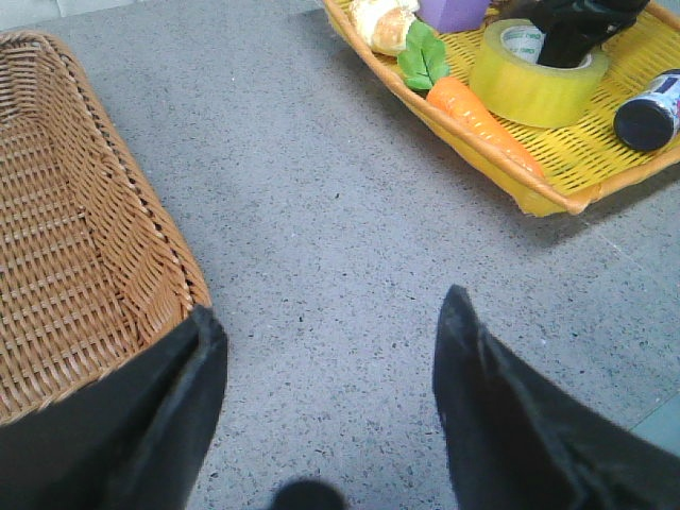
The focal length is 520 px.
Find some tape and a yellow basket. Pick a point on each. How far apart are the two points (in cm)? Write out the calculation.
Tape: pixel (527, 92), depth ~ 44.5 cm
Yellow basket: pixel (589, 165), depth ~ 43.7 cm
Gap across the image ~ 7.9 cm
Depth gap = 44.5 - 43.7 = 0.8 cm
Distance = sqrt(gap across the image**2 + depth gap**2) = sqrt(7.9**2 + 0.8**2) = 7.9 cm
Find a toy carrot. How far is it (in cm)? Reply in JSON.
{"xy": [423, 66], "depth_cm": 46.4}
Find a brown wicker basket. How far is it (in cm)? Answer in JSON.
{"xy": [100, 273], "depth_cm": 33.4}
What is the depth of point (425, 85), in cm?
46.1
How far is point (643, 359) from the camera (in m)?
0.327
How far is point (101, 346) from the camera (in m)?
0.301
